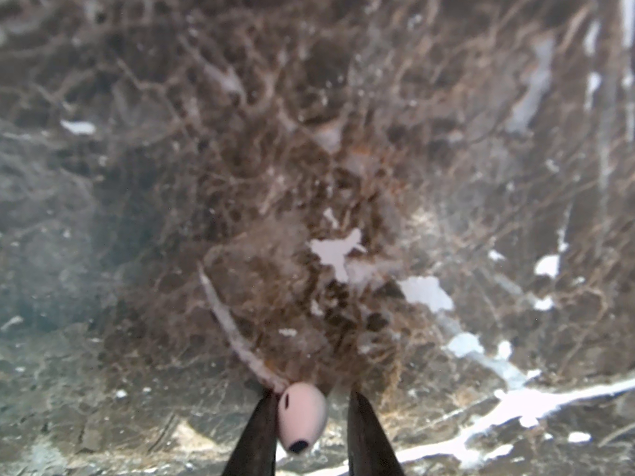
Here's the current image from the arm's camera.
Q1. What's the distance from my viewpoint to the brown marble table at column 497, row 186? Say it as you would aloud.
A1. seven centimetres

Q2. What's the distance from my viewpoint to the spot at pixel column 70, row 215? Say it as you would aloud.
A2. seven centimetres

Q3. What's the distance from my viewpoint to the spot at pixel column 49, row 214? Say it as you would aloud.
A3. seven centimetres

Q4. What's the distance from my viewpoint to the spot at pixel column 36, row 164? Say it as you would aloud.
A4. six centimetres

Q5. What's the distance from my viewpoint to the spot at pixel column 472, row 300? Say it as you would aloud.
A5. eight centimetres

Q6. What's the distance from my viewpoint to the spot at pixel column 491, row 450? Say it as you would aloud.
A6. eleven centimetres

